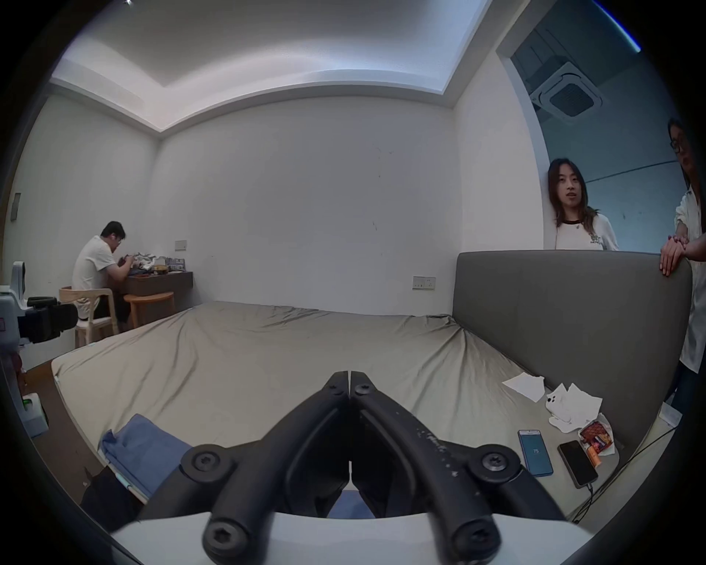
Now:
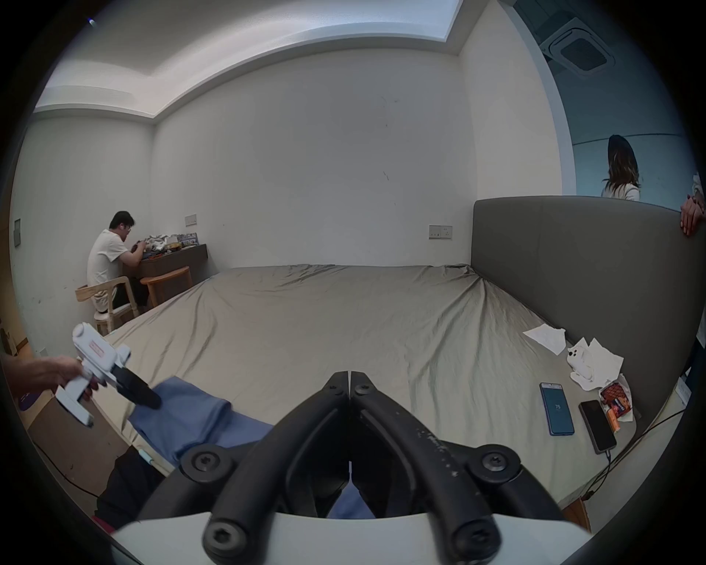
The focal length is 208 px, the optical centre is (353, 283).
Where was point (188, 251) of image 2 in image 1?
[174, 276]
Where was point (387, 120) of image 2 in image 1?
[381, 171]
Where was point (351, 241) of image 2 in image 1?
[336, 288]
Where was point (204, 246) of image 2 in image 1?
[191, 274]
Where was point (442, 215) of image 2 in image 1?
[426, 266]
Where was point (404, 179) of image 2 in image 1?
[392, 230]
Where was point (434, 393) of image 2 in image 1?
hidden
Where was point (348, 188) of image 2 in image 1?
[338, 235]
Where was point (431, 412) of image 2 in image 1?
hidden
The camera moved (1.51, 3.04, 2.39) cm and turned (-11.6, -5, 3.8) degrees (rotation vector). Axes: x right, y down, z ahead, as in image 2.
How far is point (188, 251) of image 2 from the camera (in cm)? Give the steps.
In image 1: (174, 276)
Lens distortion: too large to triangulate
Depth by eye ≈ 139.7 cm
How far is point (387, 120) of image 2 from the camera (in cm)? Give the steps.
In image 1: (381, 171)
Lens distortion: too large to triangulate
Depth by eye ≈ 117.2 cm
